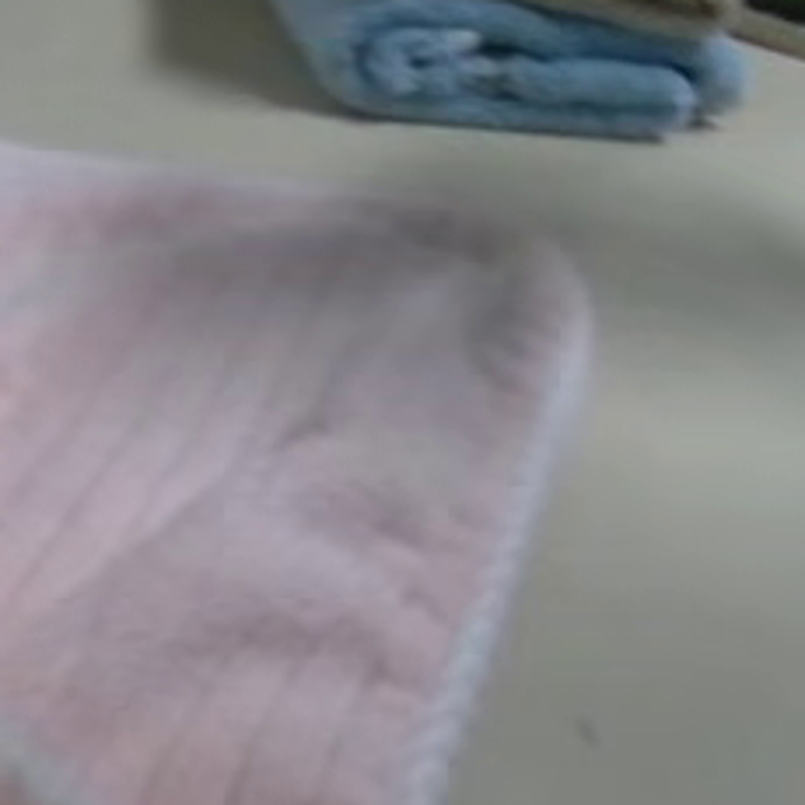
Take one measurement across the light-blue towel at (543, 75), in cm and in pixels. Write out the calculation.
True size ≈ 17.2 cm
Edge pixels: (277, 13), (720, 116)
Size in the image = √((720 - 277)² + (116 - 13)²) = 455 px
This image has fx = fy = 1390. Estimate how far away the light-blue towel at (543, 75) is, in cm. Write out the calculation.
Distance from the camera = focal length · true size / size in the image = 1390 · 17.2 / 455 = 52.5 cm
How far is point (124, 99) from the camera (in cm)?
47.2
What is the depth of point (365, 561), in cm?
27.6
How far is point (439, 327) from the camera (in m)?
0.36
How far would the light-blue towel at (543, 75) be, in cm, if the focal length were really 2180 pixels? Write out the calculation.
Distance from the camera = focal length · true size / size in the image = 2180 · 17.2 / 455 = 82.4 cm
